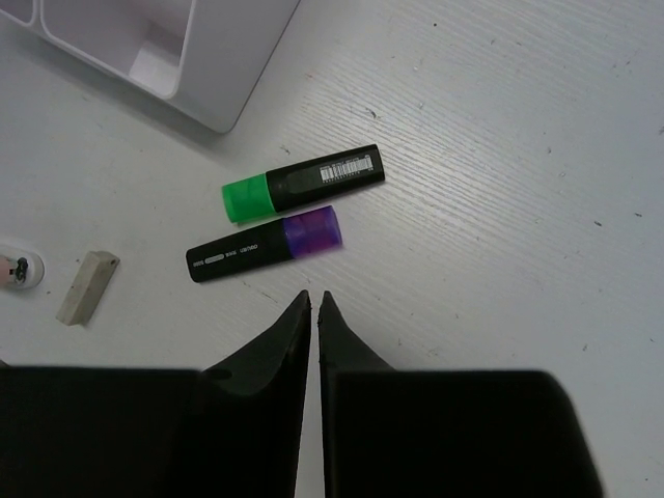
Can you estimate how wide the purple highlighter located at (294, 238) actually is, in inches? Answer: About 1 in, judging by the image.
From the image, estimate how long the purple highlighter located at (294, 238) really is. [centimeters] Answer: It comes to about 11 cm.
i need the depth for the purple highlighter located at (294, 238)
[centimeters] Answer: The purple highlighter located at (294, 238) sits about 25 cm away.
